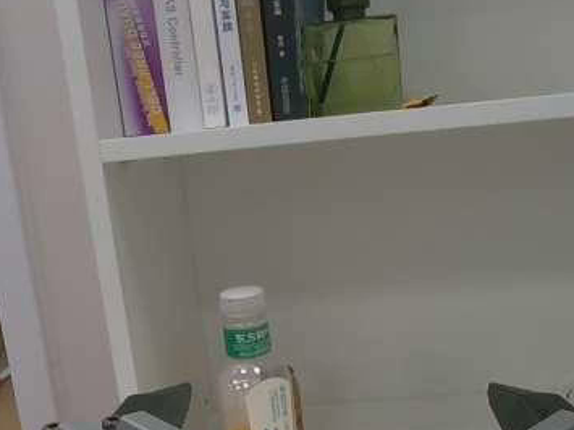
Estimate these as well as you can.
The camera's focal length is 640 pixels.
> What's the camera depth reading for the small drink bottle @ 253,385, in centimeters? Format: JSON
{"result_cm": 54.9}
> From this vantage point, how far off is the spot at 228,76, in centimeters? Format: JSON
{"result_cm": 55.7}
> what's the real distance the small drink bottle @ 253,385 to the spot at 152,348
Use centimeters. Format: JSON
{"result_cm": 11.0}
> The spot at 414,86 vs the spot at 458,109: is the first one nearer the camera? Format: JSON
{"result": false}
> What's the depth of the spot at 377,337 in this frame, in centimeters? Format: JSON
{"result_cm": 76.9}
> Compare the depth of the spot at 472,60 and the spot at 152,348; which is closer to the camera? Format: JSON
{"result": "spot at 152,348"}
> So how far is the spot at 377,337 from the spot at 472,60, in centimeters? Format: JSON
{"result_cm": 34.1}
